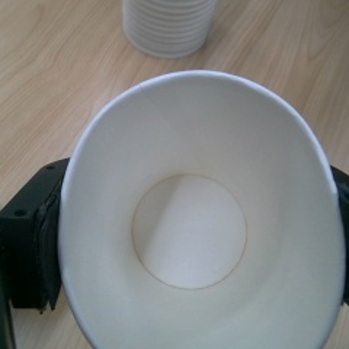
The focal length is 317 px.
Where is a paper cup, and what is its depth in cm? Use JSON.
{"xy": [201, 218], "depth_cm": 13.5}
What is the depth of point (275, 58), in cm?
26.4
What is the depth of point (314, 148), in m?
0.076
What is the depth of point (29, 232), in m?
0.066
